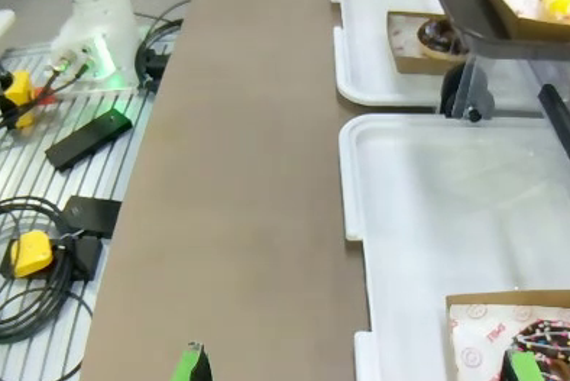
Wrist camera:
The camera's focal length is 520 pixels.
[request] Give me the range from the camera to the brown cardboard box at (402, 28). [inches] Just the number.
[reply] 29.5
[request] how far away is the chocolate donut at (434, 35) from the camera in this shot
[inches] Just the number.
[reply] 28.3
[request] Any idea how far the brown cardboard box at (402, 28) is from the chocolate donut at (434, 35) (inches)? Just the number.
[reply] 2.2
